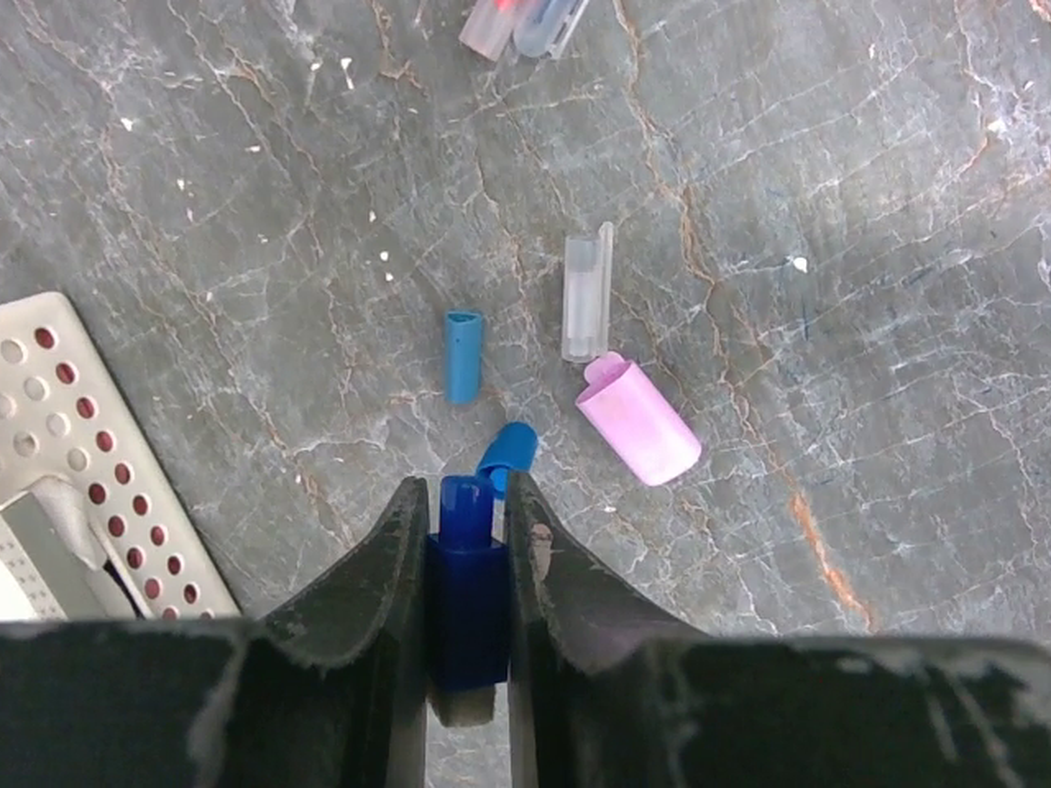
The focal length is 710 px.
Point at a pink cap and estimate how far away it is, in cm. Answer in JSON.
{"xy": [624, 406], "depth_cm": 22.5}
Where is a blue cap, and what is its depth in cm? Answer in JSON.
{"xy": [460, 320], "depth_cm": 24.0}
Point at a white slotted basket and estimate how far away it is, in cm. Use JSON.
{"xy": [5, 368], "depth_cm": 24.0}
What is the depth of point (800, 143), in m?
0.200
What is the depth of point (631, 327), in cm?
23.3
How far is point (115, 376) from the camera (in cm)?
28.9
